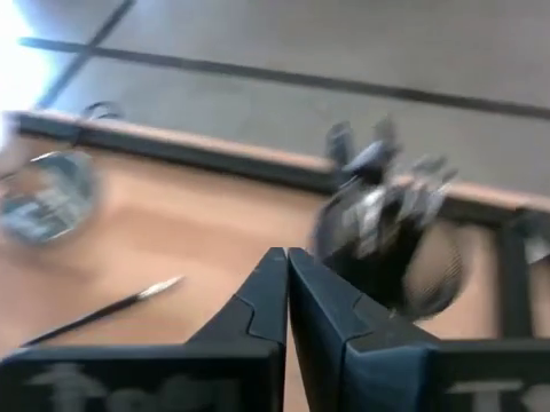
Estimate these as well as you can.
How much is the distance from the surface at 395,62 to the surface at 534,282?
165.7 centimetres
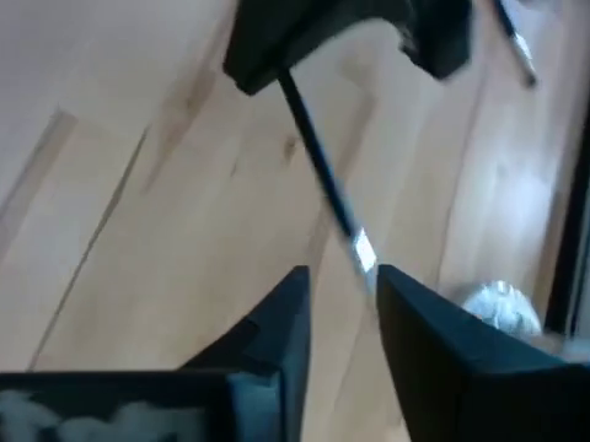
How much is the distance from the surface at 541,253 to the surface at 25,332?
38.9 centimetres
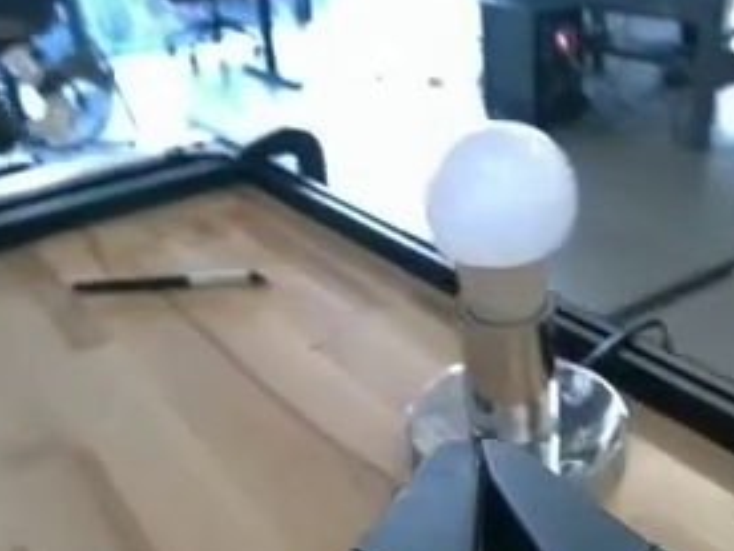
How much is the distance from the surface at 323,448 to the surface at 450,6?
480.3 centimetres
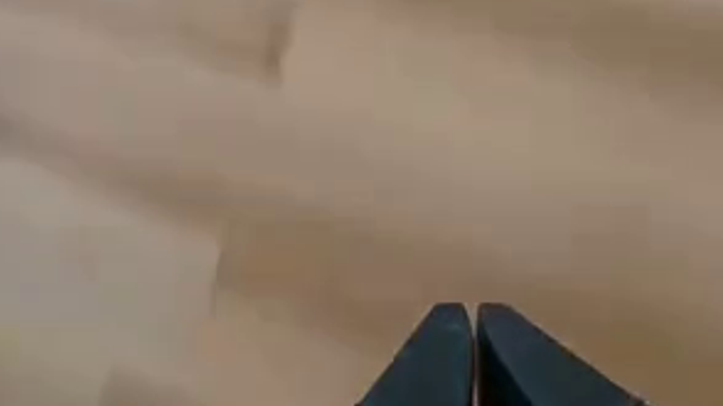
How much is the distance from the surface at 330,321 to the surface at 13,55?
12.3 centimetres
